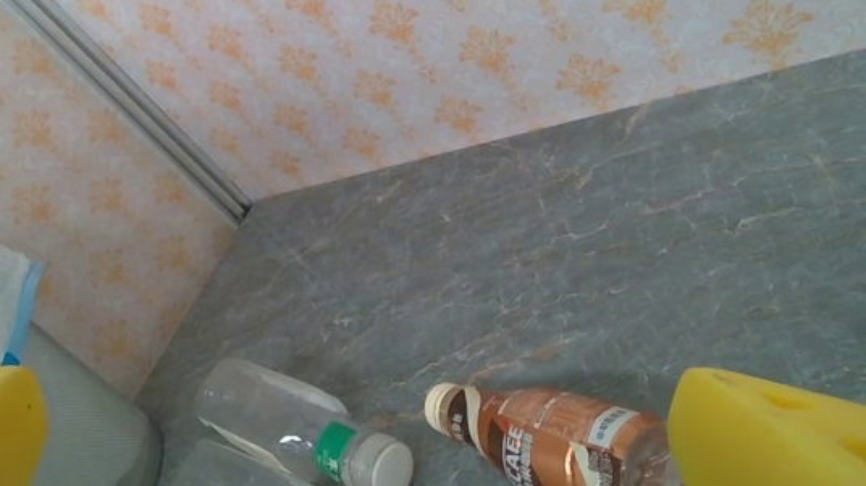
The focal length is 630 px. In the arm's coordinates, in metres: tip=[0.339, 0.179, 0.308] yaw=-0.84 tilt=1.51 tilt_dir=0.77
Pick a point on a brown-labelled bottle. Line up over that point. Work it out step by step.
Brown-labelled bottle: at (567, 446)
Going straight down, the gripper lands: below the image
Error right in the image: about -0.034 m
Error up in the image: about 0.136 m
Image right, in the arm's axes = (cos(yaw), sin(yaw)) = (cos(-0.84), sin(-0.84)) = (0.667, -0.745)
Image up, in the arm's axes = (-sin(yaw), cos(yaw)) = (0.745, 0.667)
Move = error right * image right + error up * image up = -0.034 * (0.667, -0.745) + 0.136 * (0.745, 0.667) = (0.079, 0.116) m
Target = tip + move = (0.339, 0.179) + (0.079, 0.116) = (0.418, 0.295) m
Distance to move = sqrt(0.079^2 + 0.116^2) = 0.140 m
Lined up before the move (within 0.02 m)? 0.140 >= 0.02, so no
